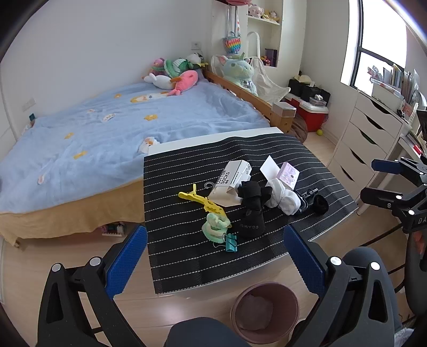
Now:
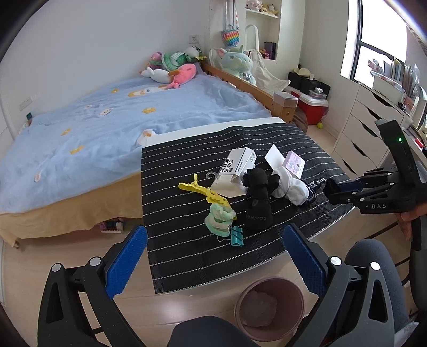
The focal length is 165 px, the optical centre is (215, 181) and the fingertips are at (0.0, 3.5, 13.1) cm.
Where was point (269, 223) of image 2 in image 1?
[261, 231]
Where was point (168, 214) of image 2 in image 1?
[168, 221]
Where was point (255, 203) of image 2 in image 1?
[248, 213]
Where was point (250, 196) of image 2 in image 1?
[245, 206]
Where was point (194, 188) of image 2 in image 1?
[193, 197]
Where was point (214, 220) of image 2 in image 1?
[210, 227]
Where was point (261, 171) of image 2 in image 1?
[255, 184]
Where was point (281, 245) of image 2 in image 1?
[272, 252]
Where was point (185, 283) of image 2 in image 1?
[182, 285]
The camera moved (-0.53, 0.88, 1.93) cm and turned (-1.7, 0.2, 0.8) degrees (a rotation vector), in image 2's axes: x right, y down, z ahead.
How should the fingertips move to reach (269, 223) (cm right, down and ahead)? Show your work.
In image 1: (261, 231)
Lens distortion: small
With the camera's turn undone = (261, 231) rotated by (1.7, -0.2, -0.8) degrees = (261, 225)
Shift in x = 261 - 269 = -8 px, too small to triangulate
Depth: about 19.9 cm
Right of the camera: about 6.9 cm
Down from the camera: about 5.4 cm
From the fingertips = (right, down, depth) - fingertips = (6.9, 5.4, 19.9) - (0.0, 3.5, 13.1) = (6.9, 1.9, 6.8) cm
Would closing now pinch that exact spot? no
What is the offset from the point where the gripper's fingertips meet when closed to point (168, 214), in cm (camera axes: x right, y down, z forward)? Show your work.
In image 1: (168, 221)
Lens distortion: small
With the camera's turn undone = (168, 221) rotated by (1.7, -0.2, -0.8) degrees = (168, 217)
Shift in y = 217 - 214 = 3 px, too small to triangulate
Depth: about 23.2 cm
Right of the camera: about -6.9 cm
Down from the camera: about 5.0 cm
From the fingertips = (right, down, depth) - fingertips = (-6.9, 5.0, 23.2) - (0.0, 3.5, 13.1) = (-6.9, 1.5, 10.1) cm
Would closing now pinch that exact spot? no
